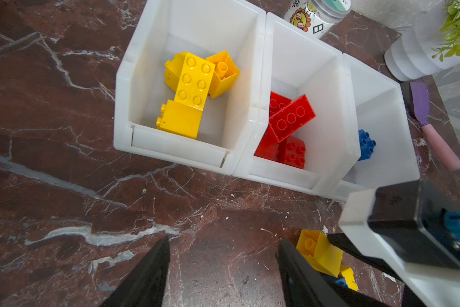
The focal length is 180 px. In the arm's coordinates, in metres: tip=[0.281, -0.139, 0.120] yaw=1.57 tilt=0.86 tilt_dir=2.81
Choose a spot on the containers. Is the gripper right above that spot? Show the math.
Containers: at (179, 152)
Spot straight below the gripper: (187, 230)
Gap right in the picture ≈ -0.018 m
Gap up in the picture ≈ 0.070 m
Picture right, in the arm's axes = (cos(yaw), sin(yaw)) = (cos(1.57), sin(1.57)) = (0.001, 1.000)
Picture up, in the arm's axes = (-sin(yaw), cos(yaw)) = (-1.000, 0.001)
Move = gap right * picture right + gap up * picture up = -0.018 * (0.001, 1.000) + 0.070 * (-1.000, 0.001) = (-0.070, -0.018) m
New position = tip + move = (0.281, -0.139) + (-0.070, -0.018) = (0.211, -0.157) m
Length of the move = sqrt((-0.070)^2 + (-0.018)^2) = 0.072 m
Lined up (within 0.02 m)? 0.072 >= 0.02, so no
